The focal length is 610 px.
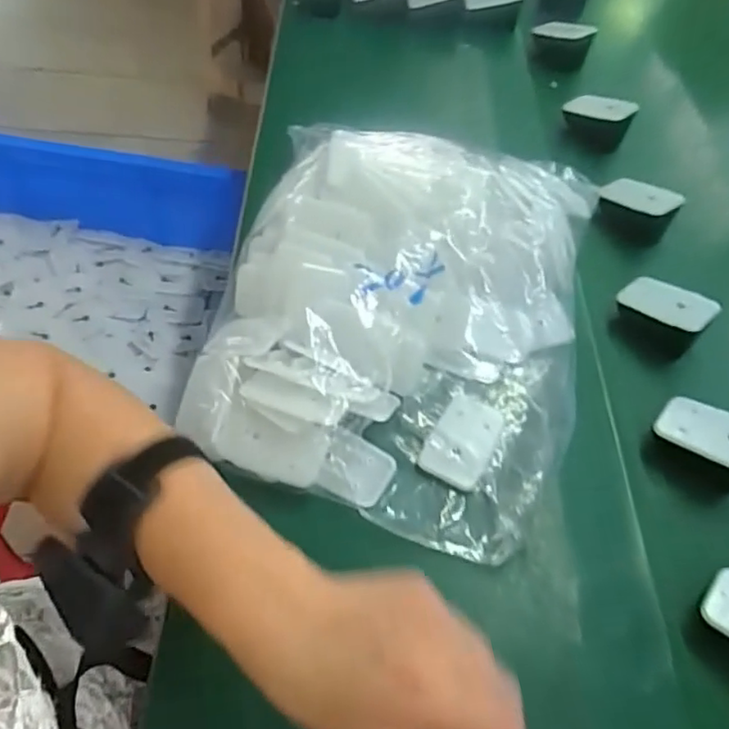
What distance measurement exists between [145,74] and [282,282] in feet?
5.57

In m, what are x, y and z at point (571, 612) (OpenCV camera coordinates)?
(0.125, 0.149, 0.371)

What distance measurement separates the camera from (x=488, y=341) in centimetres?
46.2

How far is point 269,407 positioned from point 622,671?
0.26m

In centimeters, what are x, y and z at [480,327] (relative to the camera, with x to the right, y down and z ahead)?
(8.7, -2.8, 45.9)

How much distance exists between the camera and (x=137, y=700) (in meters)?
0.39

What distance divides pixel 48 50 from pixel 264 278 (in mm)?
1869

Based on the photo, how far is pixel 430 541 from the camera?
38.9 cm

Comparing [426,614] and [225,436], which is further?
[225,436]

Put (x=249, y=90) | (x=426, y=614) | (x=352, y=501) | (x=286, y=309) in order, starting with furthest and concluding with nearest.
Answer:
(x=249, y=90)
(x=286, y=309)
(x=352, y=501)
(x=426, y=614)

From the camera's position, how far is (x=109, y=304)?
768 mm

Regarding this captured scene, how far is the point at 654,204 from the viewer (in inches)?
20.92

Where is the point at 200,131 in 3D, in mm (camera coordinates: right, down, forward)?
(-462, -656, 1730)

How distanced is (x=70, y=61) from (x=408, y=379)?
1917mm

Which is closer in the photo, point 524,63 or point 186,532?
point 186,532

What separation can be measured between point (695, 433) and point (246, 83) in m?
1.56

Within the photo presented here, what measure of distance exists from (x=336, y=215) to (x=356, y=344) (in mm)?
108

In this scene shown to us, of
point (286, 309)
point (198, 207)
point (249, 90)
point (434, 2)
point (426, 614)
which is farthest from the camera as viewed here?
point (249, 90)

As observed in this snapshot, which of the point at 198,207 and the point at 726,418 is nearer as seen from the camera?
the point at 726,418

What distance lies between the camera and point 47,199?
823mm

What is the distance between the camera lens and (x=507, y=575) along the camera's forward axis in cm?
38.1

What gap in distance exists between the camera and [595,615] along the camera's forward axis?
1.209ft

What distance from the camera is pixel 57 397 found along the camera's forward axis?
313 millimetres
